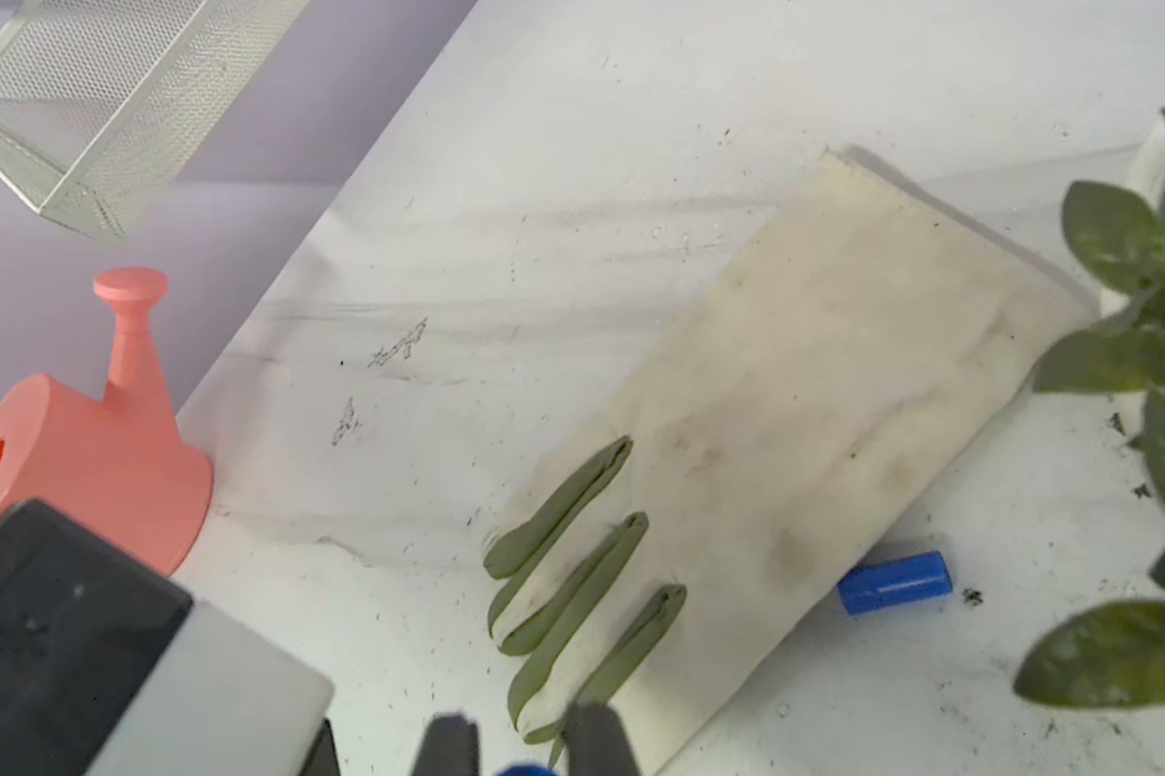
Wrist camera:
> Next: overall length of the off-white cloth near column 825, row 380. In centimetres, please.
25.7 cm
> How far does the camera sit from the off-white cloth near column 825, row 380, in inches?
12.8 in
